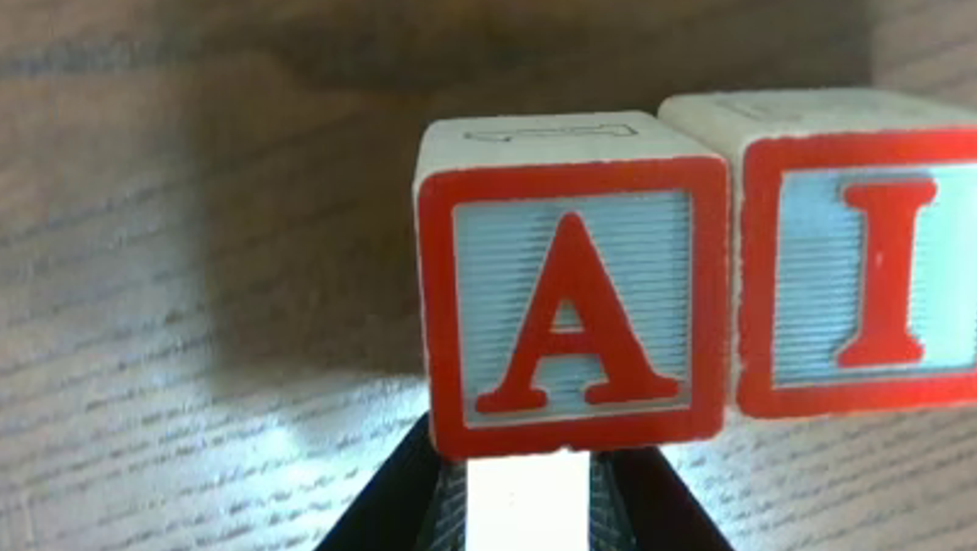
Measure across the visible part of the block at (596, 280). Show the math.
Actual size ≈ 2.8 cm
Edges: (423, 291), (727, 273)
Size in the image = √((727 - 423)² + (291 - 273)²) = 305 px
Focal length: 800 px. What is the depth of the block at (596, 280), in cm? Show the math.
Depth = focal length × actual size / size in the image = 800 × 2.8 / 305 = 7.3 cm
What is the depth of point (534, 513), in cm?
11.4
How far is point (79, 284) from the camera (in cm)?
10.0
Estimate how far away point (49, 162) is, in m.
0.097
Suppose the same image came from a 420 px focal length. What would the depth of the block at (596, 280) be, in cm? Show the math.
Depth = focal length × actual size / size in the image = 420 × 2.8 / 305 = 3.9 cm
